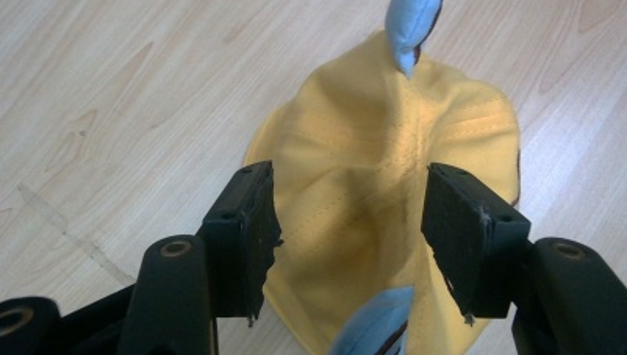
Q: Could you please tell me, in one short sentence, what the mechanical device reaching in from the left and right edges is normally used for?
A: It is normally used for grasping and holding objects.
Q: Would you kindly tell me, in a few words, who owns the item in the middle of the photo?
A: Sorry, the photo can't show that.
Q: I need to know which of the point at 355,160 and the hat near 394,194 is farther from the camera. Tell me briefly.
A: The point at 355,160 lies farther out.
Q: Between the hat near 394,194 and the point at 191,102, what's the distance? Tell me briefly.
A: Estimated: 213 millimetres.
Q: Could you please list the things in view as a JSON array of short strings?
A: ["yellow fabric item with blue padded parts", "black gripper jaws", "pale wood-grain surface"]
